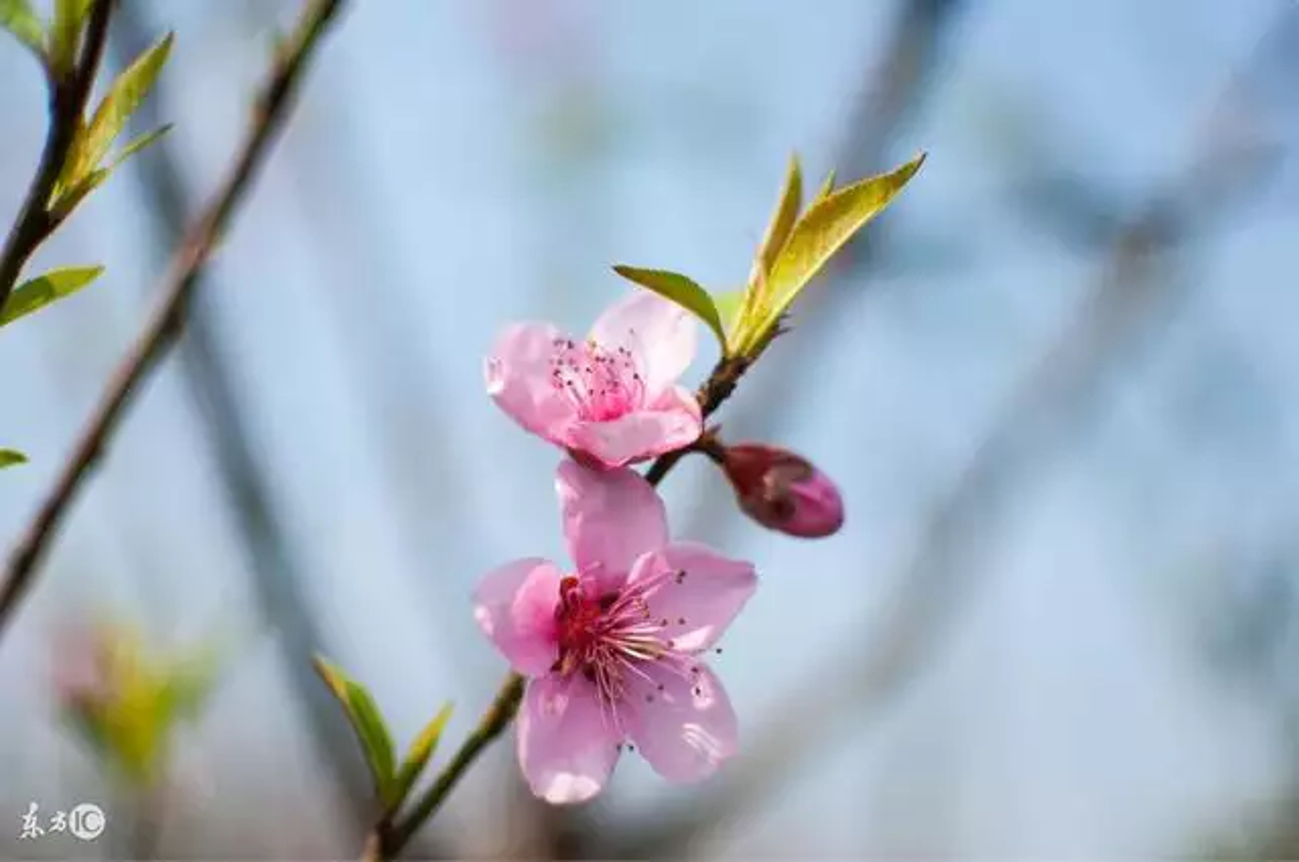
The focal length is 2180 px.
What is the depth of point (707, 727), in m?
0.264
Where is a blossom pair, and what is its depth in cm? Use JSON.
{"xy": [618, 556], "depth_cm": 25.0}
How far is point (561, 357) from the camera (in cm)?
27.1
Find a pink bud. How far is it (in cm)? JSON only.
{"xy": [784, 491], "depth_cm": 25.4}
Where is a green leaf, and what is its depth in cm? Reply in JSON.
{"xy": [829, 234], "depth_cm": 24.1}
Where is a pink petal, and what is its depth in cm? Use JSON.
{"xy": [642, 431], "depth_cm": 23.6}
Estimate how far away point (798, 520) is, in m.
0.255
